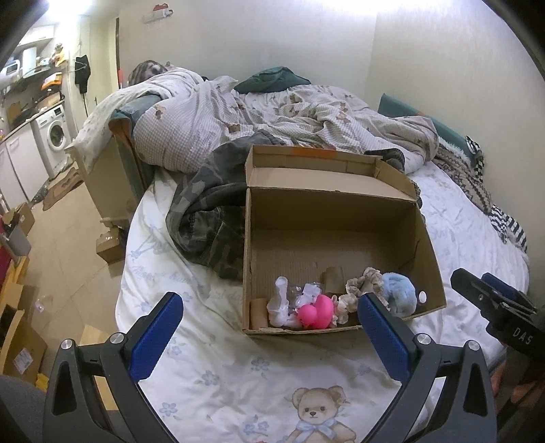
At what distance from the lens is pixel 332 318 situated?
0.261 m

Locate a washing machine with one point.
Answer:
(55, 136)

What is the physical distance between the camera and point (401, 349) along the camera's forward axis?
2.40 inches

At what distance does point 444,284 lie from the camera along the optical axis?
1.053ft

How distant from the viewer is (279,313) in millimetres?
265

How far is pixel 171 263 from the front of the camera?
324mm

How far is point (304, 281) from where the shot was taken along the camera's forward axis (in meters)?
0.317

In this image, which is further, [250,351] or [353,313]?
[353,313]

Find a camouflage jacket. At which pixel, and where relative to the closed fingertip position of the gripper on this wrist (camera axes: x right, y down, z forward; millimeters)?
(208, 218), offset (-102, -57, 206)

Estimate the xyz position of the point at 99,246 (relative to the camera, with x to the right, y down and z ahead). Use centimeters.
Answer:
(-79.6, 6.8, 73.7)

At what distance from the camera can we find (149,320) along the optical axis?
3.04 inches

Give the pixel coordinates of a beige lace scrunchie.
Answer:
[364, 290]

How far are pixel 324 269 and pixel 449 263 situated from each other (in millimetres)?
337

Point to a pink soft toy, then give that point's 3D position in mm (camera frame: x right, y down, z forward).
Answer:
(317, 312), at (61, 105, 256)

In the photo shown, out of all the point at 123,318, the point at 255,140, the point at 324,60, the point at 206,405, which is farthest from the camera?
the point at 324,60

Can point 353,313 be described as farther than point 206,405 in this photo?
Yes

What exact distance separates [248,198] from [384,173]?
1.039ft

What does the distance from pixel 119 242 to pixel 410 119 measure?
146.9 cm

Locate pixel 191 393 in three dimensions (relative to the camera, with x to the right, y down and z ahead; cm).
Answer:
(-9.9, 20.3, 19.3)

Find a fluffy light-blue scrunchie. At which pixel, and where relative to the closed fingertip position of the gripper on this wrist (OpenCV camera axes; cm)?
(399, 295), offset (17.6, 5.2, 10.9)

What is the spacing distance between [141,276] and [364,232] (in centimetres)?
41.3

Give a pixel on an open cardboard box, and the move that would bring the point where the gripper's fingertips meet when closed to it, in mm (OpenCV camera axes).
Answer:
(341,211), offset (112, -67, 188)

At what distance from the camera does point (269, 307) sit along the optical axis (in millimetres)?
273
